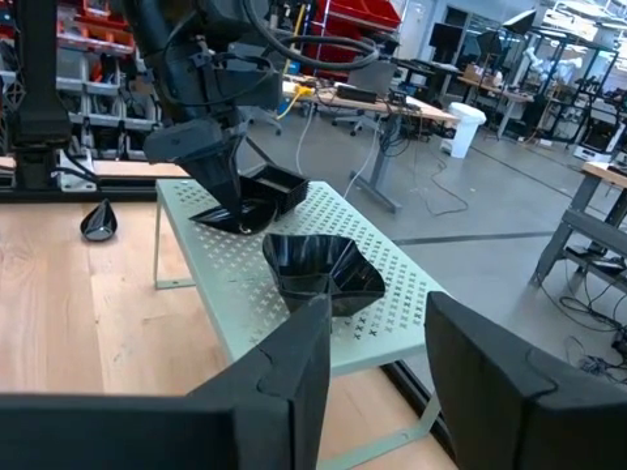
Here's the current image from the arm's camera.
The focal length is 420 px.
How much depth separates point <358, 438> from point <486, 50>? 457.2 cm
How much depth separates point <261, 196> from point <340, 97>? 212.5 cm
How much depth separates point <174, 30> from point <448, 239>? 261.9 cm
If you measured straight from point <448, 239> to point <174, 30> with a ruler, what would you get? 284.0 cm
